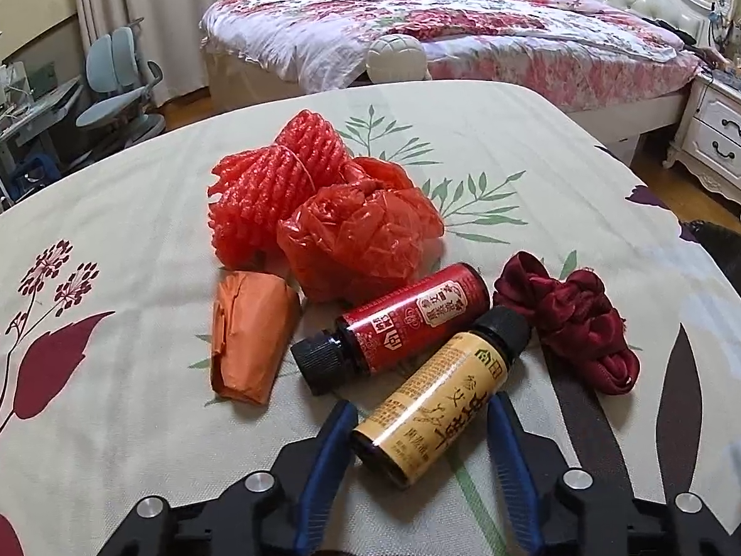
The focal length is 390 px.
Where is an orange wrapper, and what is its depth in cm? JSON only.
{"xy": [257, 311], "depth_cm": 13.4}
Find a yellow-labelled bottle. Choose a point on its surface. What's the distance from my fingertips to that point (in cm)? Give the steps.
Where the fingertips would meet: pixel (417, 413), depth ≈ 13.1 cm
Yellow-labelled bottle: pixel (424, 416), depth ≈ 10.5 cm
Ahead = object depth − fingertip depth = 10.5 − 13.1 = -2.6 cm
Right of the fingertips ≈ 0.2 cm
Down from the fingertips ≈ -0.6 cm
Distance = √(ahead² + right² + down²) = √((-2.6)² + 0.2² + (-0.6)²) = 2.7 cm
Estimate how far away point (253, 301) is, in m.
0.135
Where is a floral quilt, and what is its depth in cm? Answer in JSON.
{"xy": [584, 53], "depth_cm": 73.8}
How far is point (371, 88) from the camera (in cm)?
32.1
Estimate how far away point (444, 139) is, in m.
0.250
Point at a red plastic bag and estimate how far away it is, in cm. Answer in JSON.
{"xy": [354, 240], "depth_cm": 12.8}
